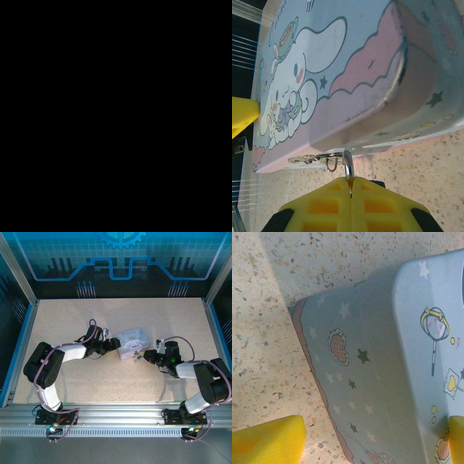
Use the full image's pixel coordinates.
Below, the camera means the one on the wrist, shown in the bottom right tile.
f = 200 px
In the image, to point at the lavender tin at (361, 368), up or down for the end effector? Answer: up
I need to line up with the lavender tin at (361, 368). How far sideways, in millimetres? Answer: 5 to the left
The lavender tin at (361, 368) is how far from the camera, in millimetres? Leave out the unit. Answer: 84
